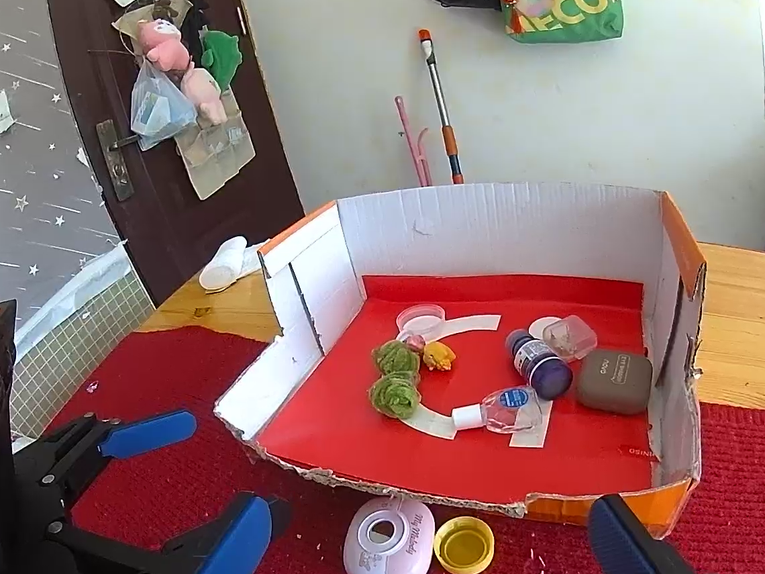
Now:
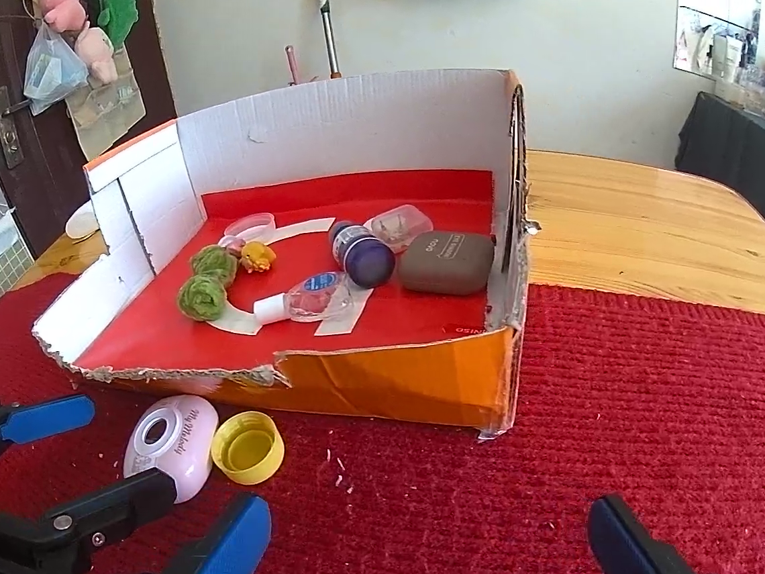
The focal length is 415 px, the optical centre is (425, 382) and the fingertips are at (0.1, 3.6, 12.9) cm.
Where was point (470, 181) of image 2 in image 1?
[624, 291]
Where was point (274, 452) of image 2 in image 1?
[487, 551]
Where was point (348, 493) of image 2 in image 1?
out of view
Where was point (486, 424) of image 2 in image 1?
[654, 533]
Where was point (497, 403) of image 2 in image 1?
[668, 521]
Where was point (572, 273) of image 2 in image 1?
[708, 387]
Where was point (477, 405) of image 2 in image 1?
[656, 524]
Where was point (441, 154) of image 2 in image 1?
[600, 265]
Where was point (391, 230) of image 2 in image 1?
[559, 338]
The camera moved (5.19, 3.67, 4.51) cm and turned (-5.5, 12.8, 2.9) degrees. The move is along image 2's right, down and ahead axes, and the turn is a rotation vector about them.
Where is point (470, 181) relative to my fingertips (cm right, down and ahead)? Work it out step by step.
Match in image 1: (624, 291)
Lens distortion: too large to triangulate
Estimated depth ≈ 27.6 cm
Right of the camera ≈ 3.3 cm
Down from the camera ≈ -14.6 cm
From the fingertips = (right, down, depth) − fingertips = (3.3, -14.6, 27.6) − (0.1, 3.6, 12.9) = (3.2, -18.2, 14.7) cm
Between the fingers? no
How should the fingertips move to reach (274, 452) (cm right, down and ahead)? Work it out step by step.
Match in image 1: (487, 551)
Lens distortion: too large to triangulate
Estimated depth ≈ 15.5 cm
Right of the camera ≈ -6.0 cm
Down from the camera ≈ 2.8 cm
From the fingertips = (right, down, depth) − fingertips = (-6.0, 2.8, 15.5) − (0.1, 3.6, 12.9) = (-6.1, -0.8, 2.6) cm
Between the fingers? no
